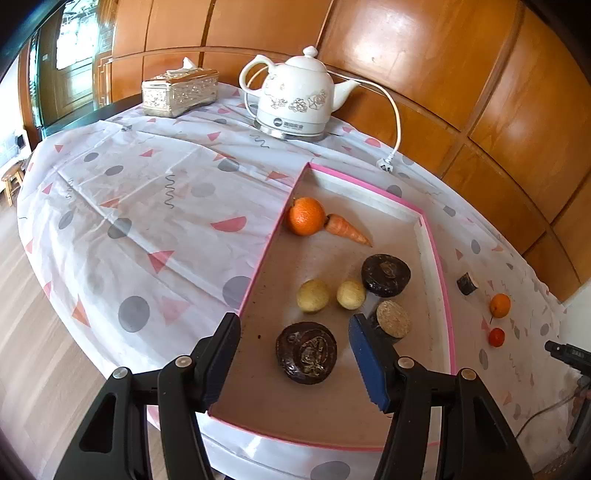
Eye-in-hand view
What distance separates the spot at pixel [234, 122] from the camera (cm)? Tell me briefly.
About 40.3 cm.
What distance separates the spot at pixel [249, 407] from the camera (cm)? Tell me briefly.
About 12.8 cm.
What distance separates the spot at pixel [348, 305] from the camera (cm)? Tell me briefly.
About 18.1 cm.
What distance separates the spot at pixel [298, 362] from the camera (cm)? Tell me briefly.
About 13.6 cm.
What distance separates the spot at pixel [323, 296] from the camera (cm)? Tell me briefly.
About 17.4 cm.
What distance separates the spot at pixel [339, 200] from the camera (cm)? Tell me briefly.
About 29.6 cm.
